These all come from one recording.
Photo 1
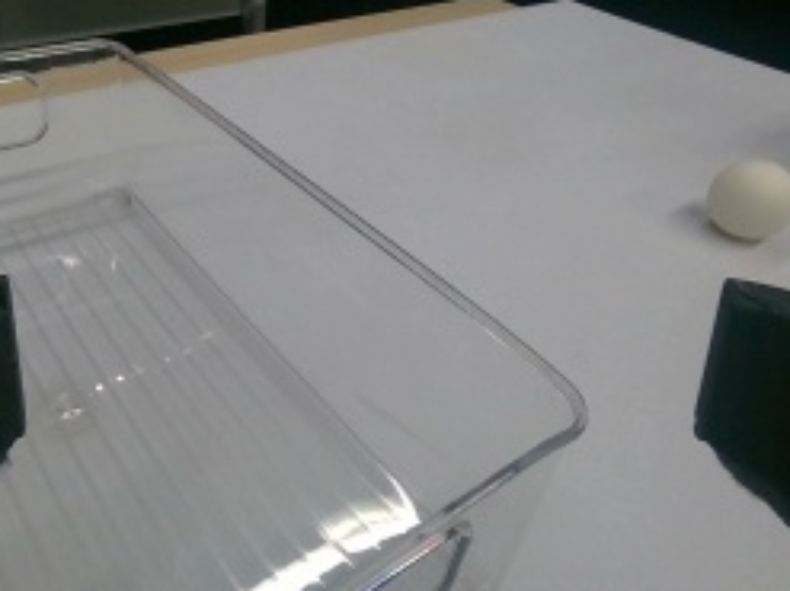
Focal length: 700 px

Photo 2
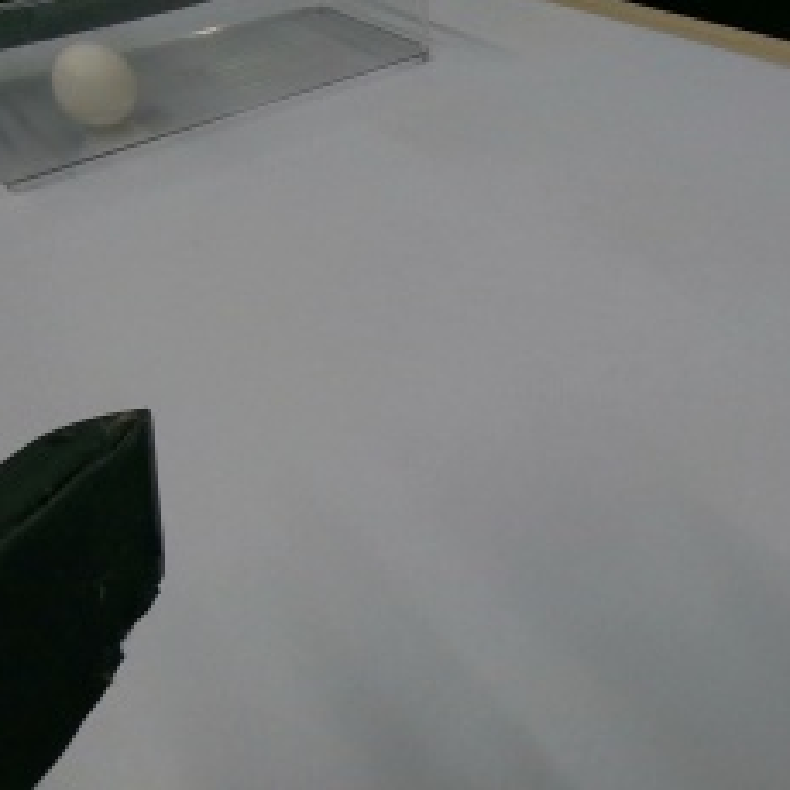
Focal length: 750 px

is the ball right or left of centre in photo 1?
right
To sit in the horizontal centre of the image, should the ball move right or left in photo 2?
right
